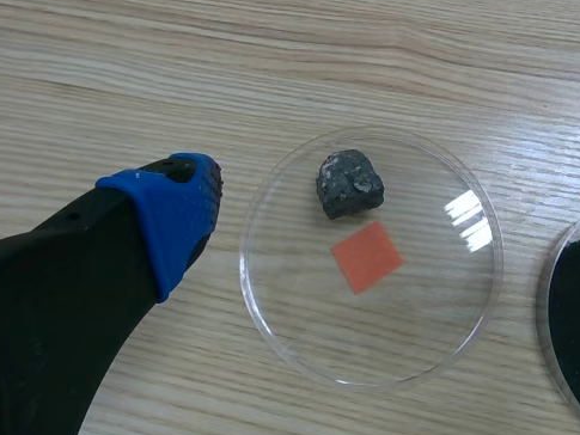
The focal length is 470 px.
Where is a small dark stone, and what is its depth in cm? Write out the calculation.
Location: (349, 188)
Edge pixels: (339, 152), (357, 212)
Span in the image = sqrt((357 - 339)^2 + (212 - 152)^2) = 63 px
Actual span ≈ 2.4 cm
Distance = focal length * actual span / span in the image = 470 * 2.4 / 63 = 17.9 cm
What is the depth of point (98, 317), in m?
0.077
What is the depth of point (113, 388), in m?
0.166
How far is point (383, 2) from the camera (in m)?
0.214
